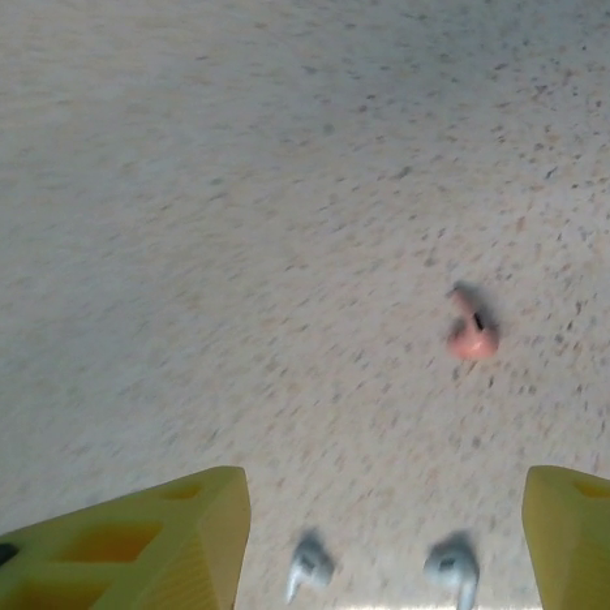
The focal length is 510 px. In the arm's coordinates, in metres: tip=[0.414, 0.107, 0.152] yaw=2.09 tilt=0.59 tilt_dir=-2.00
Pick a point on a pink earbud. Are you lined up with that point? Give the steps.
Pink earbud: pixel (472, 339)
Spot straight below the gripper: (499, 382)
Offset right in the image ≈ -0.011 m
Offset up in the image ≈ 0.019 m
Image right, in the arm's axes = (cos(yaw), sin(yaw)) = (cos(2.09), sin(2.09)) = (-0.496, 0.868)
Image up, in the arm's axes = (-sin(yaw), cos(yaw)) = (-0.868, -0.496)
Move = offset right * image right + offset up * image up = -0.011 * (-0.496, 0.868) + 0.019 * (-0.868, -0.496) = (-0.011, -0.019) m
Target = tip + move = (0.414, 0.107) + (-0.011, -0.019) = (0.403, 0.088) m
Length of the move = sqrt((-0.011)^2 + (-0.019)^2) = 0.022 m
Lined up (within 0.02 m)? 0.022 >= 0.02, so no
